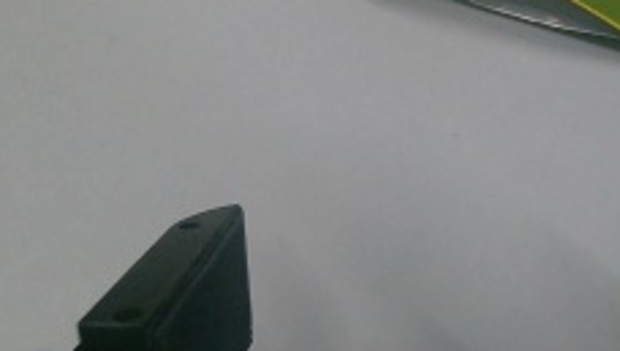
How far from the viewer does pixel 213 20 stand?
21.3cm

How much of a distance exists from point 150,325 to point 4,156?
0.452 feet

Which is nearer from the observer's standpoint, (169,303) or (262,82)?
(169,303)

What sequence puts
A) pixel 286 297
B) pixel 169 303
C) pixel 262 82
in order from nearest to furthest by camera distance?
pixel 169 303 < pixel 286 297 < pixel 262 82

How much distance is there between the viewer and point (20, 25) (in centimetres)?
22.0

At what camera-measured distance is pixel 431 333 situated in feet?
0.439

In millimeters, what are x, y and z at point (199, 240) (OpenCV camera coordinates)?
(-15, 9, 86)

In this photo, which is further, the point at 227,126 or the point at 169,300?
the point at 227,126

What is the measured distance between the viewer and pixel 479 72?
185 millimetres

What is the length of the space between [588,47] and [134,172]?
0.147m

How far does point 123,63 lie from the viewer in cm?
20.3

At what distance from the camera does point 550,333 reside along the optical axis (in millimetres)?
130

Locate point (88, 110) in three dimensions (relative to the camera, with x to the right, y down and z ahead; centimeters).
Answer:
(-6.6, -2.0, 19.1)

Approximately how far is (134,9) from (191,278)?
0.546 feet

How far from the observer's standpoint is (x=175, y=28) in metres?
0.212

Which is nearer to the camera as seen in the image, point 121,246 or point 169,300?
point 169,300

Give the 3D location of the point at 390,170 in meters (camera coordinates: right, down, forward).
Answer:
(0.023, -0.001, 0.164)

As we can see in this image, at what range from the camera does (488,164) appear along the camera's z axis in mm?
162

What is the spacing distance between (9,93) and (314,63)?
0.095 m

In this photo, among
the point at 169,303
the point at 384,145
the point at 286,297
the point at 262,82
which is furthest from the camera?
the point at 262,82

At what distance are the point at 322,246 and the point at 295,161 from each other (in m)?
0.029

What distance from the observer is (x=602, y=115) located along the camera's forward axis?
0.168 m
